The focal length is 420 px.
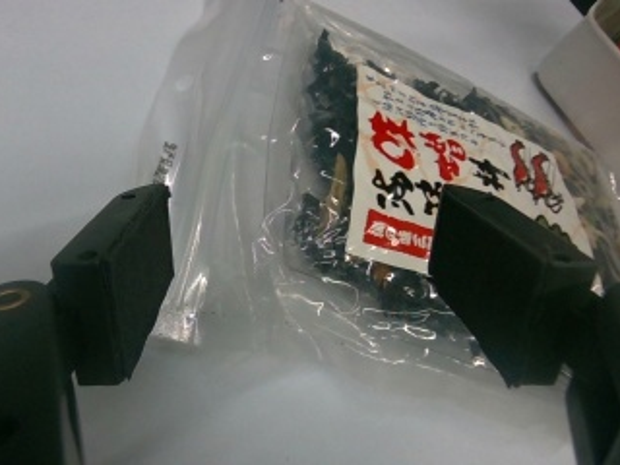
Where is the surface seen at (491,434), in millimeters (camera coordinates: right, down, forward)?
(68, 77, 165)

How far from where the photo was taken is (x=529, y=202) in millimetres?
198

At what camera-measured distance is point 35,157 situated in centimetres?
12.5

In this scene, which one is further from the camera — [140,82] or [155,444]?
[140,82]

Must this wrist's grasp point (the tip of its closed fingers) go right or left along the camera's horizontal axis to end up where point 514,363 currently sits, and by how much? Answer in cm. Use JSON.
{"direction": "right", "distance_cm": 4.3}

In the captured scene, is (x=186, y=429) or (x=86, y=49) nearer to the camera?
(x=186, y=429)

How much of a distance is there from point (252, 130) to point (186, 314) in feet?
0.234

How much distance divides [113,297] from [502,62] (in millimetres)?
338

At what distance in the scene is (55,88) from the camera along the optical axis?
0.139 metres

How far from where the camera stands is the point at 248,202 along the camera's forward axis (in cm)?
13.9

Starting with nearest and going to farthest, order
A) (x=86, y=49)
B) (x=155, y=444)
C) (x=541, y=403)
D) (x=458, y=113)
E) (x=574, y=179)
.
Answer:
(x=155, y=444), (x=86, y=49), (x=541, y=403), (x=458, y=113), (x=574, y=179)

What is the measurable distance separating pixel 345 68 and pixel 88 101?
0.360 feet

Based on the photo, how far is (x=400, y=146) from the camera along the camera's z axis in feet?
0.580

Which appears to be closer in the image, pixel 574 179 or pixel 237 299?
pixel 237 299

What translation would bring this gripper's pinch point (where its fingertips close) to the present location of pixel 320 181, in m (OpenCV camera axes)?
(0.008, -0.014, 0.046)

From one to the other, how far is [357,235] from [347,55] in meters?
0.097

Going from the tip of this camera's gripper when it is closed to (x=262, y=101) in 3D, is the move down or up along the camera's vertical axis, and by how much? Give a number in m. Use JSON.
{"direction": "up", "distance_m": 0.047}

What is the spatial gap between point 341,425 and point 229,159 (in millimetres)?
96

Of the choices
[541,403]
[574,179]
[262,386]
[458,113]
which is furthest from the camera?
[574,179]

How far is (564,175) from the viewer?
0.228 m

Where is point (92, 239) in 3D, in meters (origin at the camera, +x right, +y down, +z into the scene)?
(-0.040, 0.001, 0.074)

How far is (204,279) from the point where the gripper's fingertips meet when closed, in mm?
42

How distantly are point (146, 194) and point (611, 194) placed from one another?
0.978 feet

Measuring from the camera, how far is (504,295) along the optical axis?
86mm

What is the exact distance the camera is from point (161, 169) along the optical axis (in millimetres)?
143

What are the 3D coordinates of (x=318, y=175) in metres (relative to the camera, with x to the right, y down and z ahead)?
(0.003, -0.021, 0.154)

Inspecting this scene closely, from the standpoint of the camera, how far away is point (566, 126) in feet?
1.057
